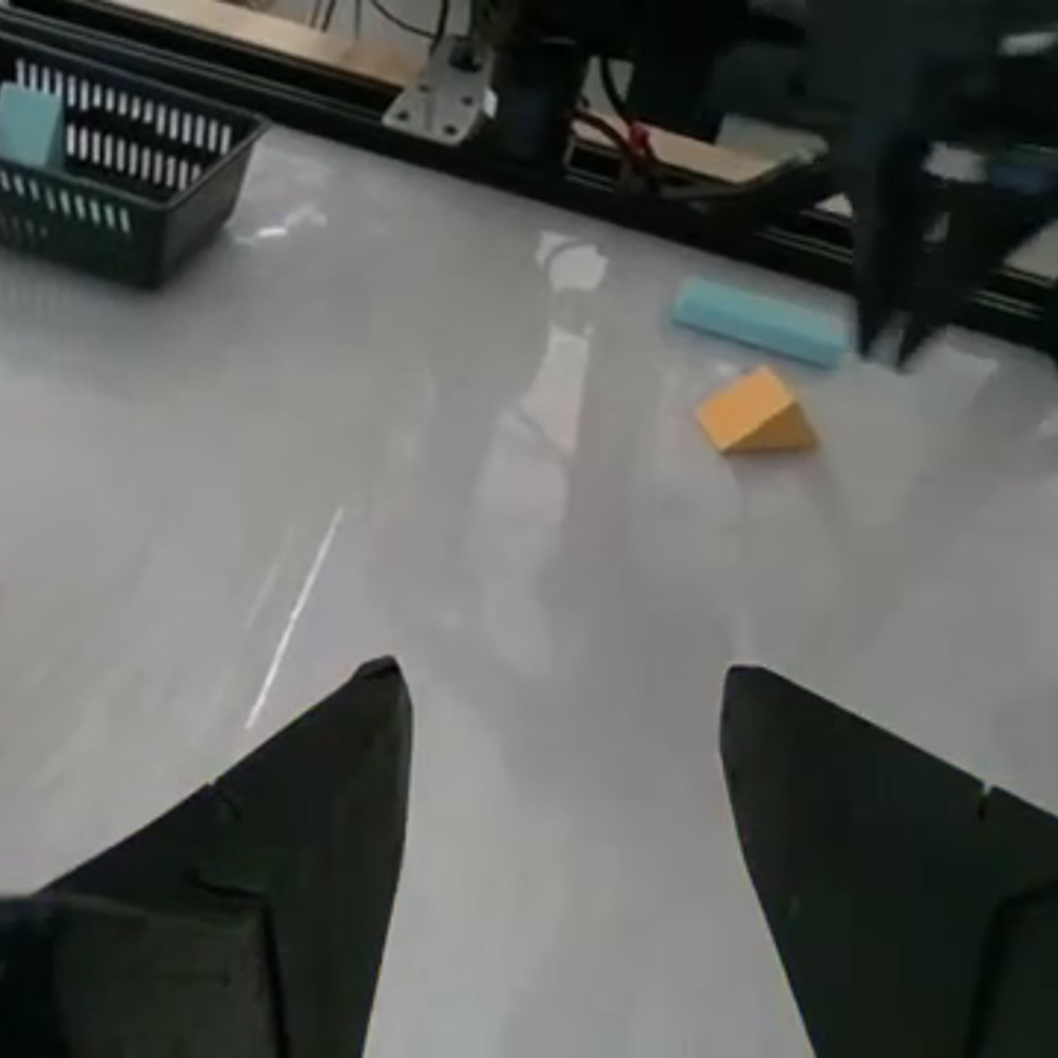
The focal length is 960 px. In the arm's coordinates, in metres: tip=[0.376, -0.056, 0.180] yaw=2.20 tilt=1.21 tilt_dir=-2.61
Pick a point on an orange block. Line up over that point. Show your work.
Orange block: at (753, 412)
Where the gripper would land: below the picture
Error right in the picture ≈ 0.150 m
Error up in the picture ≈ 0.303 m
Picture right, in the arm's axes = (cos(yaw), sin(yaw)) = (cos(2.20), sin(2.20)) = (-0.589, 0.808)
Picture up, in the arm's axes = (-sin(yaw), cos(yaw)) = (-0.808, -0.589)
Move = error right * picture right + error up * picture up = 0.150 * (-0.589, 0.808) + 0.303 * (-0.808, -0.589) = (-0.333, -0.057) m
Goal = tip + move = (0.376, -0.056) + (-0.333, -0.057) = (0.043, -0.113) m
Distance to move = sqrt((-0.333)^2 + (-0.057)^2) = 0.338 m
Lined up before the move (within 0.02 m)? 0.338 >= 0.02, so no
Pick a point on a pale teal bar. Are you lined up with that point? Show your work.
Pale teal bar: at (762, 324)
Where the gripper would land: below the picture
Error right in the picture ≈ 0.172 m
Error up in the picture ≈ 0.388 m
Picture right, in the arm's axes = (cos(yaw), sin(yaw)) = (cos(2.20), sin(2.20)) = (-0.589, 0.808)
Picture up, in the arm's axes = (-sin(yaw), cos(yaw)) = (-0.808, -0.589)
Move = error right * picture right + error up * picture up = 0.172 * (-0.589, 0.808) + 0.388 * (-0.808, -0.589) = (-0.415, -0.090) m
Goal = tip + move = (0.376, -0.056) + (-0.415, -0.090) = (-0.039, -0.146) m
Distance to move = sqrt((-0.415)^2 + (-0.090)^2) = 0.425 m
Lined up (within 0.02 m)? 0.425 >= 0.02, so no
